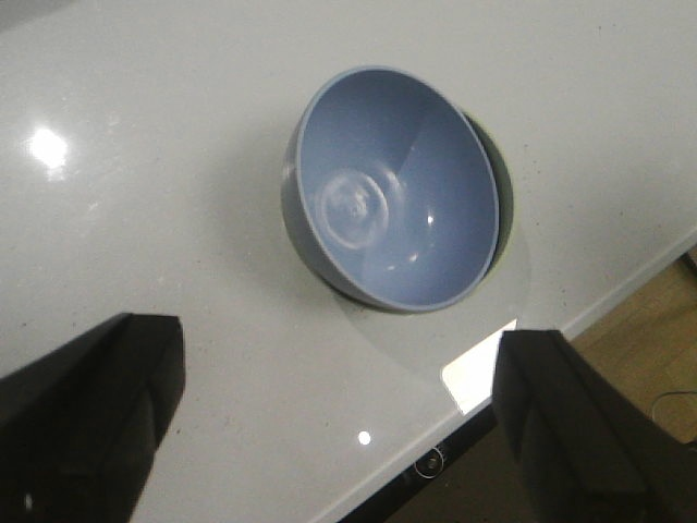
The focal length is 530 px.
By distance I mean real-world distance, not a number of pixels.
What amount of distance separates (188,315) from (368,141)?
0.153 meters

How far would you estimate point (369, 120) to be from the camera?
31.7 cm

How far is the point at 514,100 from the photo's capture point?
38.9cm

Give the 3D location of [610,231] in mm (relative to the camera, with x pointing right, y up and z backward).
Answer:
(182, 4, -376)

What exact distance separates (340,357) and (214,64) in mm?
213

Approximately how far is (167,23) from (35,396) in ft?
1.131

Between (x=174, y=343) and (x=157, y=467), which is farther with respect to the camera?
(x=157, y=467)

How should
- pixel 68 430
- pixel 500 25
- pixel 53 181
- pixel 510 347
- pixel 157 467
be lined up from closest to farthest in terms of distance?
pixel 68 430, pixel 510 347, pixel 157 467, pixel 53 181, pixel 500 25

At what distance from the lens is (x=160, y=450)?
0.306 m

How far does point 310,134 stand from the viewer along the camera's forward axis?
28.8 cm

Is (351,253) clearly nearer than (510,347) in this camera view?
No

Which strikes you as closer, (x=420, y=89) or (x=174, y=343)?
(x=174, y=343)

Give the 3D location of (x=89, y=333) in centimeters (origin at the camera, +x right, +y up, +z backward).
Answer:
(-4.6, -1.7, -9.5)

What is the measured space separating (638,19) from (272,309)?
359 mm

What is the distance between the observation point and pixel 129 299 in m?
0.322

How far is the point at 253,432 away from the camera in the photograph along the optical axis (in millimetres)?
315

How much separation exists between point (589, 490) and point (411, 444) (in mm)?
273

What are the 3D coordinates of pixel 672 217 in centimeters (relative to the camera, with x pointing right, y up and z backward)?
(23.1, 1.4, -38.5)

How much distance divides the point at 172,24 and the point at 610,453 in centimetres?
37.5

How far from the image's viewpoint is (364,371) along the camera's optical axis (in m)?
0.331

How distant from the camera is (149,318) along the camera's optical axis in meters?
0.104

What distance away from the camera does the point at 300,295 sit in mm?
336

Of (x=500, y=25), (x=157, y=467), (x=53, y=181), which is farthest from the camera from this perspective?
(x=500, y=25)
